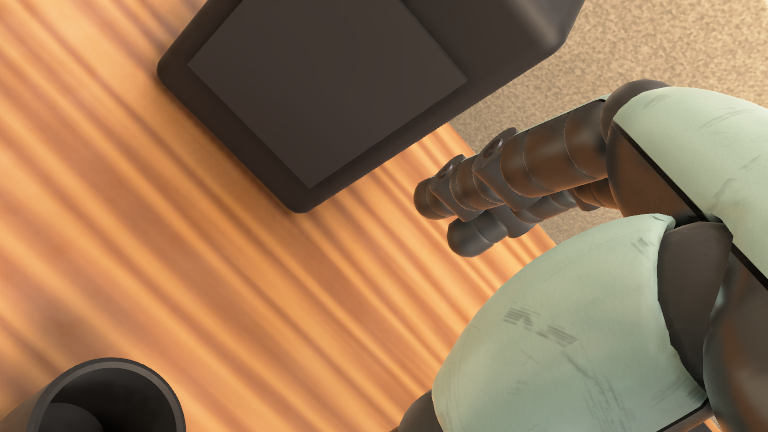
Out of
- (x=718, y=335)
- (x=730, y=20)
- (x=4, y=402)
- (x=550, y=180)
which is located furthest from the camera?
(x=730, y=20)

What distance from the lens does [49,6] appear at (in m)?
0.398

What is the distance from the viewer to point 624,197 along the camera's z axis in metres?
0.097

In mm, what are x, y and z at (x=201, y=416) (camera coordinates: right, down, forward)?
(-96, 105, 368)

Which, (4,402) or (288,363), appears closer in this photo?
(4,402)

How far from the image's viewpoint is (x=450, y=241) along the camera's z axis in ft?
0.616

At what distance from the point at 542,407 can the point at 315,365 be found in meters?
0.359

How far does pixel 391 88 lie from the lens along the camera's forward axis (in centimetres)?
34.9

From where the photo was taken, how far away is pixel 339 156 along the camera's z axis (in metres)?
0.393

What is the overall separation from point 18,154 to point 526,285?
1.123 feet

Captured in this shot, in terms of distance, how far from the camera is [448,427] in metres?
0.087

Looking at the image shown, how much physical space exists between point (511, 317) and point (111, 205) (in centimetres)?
33.8

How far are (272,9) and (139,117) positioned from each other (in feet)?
0.380

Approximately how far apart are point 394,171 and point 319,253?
0.354ft

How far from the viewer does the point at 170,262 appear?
0.389 metres

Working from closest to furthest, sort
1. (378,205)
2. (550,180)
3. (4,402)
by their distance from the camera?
(550,180), (4,402), (378,205)

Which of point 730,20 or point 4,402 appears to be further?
point 730,20

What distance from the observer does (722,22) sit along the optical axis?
3.908 ft

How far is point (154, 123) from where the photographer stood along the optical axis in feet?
1.359

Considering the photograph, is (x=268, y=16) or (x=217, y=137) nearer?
(x=268, y=16)

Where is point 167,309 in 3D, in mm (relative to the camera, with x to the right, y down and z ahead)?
(-116, 50, 378)

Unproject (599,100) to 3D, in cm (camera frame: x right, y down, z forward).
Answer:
(3.8, -2.0, 12.4)

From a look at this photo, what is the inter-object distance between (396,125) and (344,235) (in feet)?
0.442
